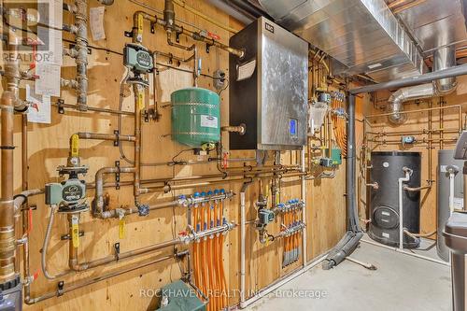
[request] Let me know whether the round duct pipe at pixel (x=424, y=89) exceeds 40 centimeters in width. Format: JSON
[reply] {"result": false}
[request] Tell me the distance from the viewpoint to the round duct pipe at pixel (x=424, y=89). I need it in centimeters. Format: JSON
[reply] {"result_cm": 261}
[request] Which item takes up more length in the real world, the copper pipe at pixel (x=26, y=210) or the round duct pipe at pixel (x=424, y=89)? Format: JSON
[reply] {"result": "round duct pipe"}
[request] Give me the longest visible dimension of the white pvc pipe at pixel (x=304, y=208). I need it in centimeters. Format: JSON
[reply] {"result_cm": 102}
